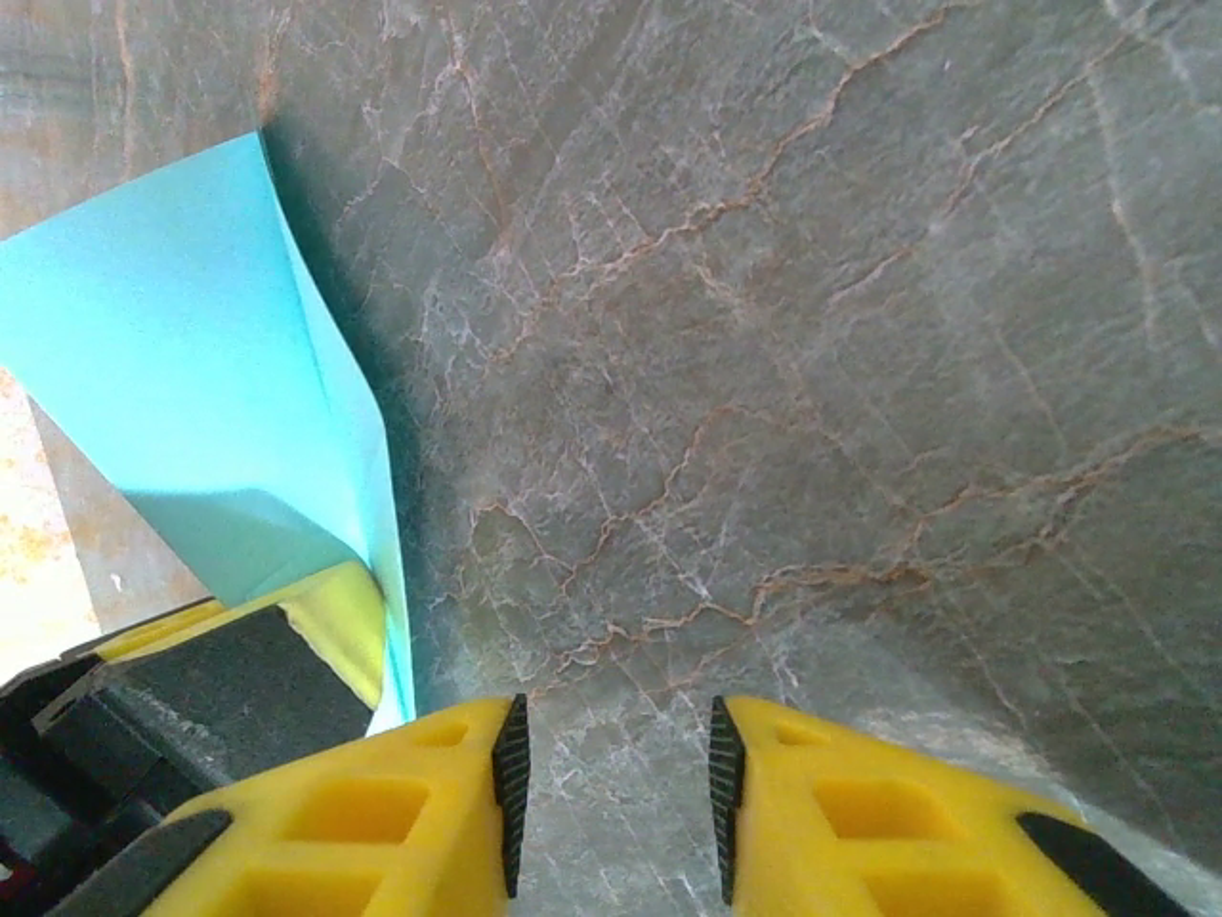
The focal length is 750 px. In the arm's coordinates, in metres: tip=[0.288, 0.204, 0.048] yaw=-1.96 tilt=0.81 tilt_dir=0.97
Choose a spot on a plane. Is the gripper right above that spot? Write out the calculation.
Plane: pixel (193, 402)
Going straight down, the gripper lands at: (771, 637)
Error right in the image ~ -0.154 m
Error up in the image ~ 0.017 m
Image right, in the arm's axes = (cos(yaw), sin(yaw)) = (cos(-1.96), sin(-1.96)) = (-0.379, -0.925)
Image up, in the arm's axes = (-sin(yaw), cos(yaw)) = (0.925, -0.379)
Move = error right * image right + error up * image up = -0.154 * (-0.379, -0.925) + 0.017 * (0.925, -0.379) = (0.074, 0.136) m
Goal = tip + move = (0.288, 0.204) + (0.074, 0.136) = (0.362, 0.340) m
Length of the move = sqrt(0.074**2 + 0.136**2) = 0.155 m
Lined up (within 0.02 m)? 0.155 >= 0.02, so no
